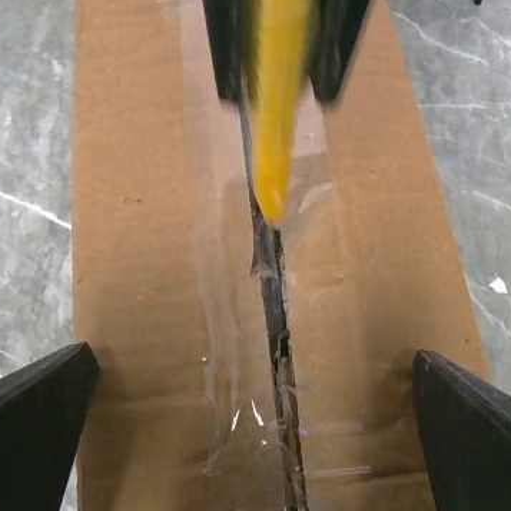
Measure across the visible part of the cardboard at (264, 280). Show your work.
True size ≈ 11.2 cm
Endpoints: (75, 283), (463, 278)
Size in the image = √((463 − 75)² + (283 − 278)²) = 388 px
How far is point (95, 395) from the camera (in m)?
0.150
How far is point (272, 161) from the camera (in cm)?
12.4
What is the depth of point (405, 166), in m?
0.173
